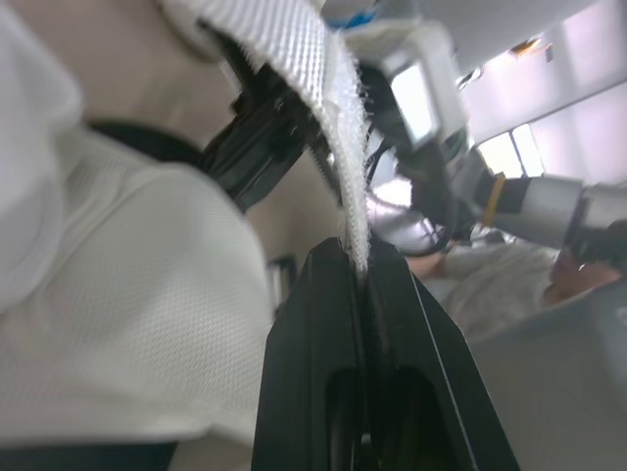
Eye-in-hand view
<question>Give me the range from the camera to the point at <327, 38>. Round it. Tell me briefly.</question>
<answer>The estimated depth of the point at <327, 38> from the camera is 8 centimeters.</answer>
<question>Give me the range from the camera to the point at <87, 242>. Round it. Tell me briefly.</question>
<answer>The estimated depth of the point at <87, 242> from the camera is 11 centimeters.</answer>
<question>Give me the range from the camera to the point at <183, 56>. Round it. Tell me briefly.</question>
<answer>The estimated depth of the point at <183, 56> from the camera is 27 centimeters.</answer>
